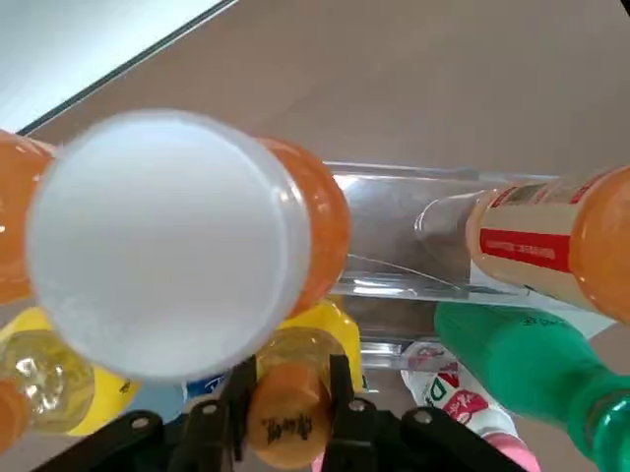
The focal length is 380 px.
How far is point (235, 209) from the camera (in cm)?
5.0
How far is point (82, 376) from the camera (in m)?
0.17
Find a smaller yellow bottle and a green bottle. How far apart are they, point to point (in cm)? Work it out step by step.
Smaller yellow bottle: at (289, 415), depth ≈ 12.2 cm
Green bottle: at (535, 363), depth ≈ 20.5 cm
Gap in the image plane ≈ 12.7 cm
Depth gap = 20.5 − 12.2 = 8.3 cm
Straight-line distance = √(gap in the image plane² + depth gap²) = √(12.7² + 8.3²) = 15.2 cm
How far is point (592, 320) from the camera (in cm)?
22.9
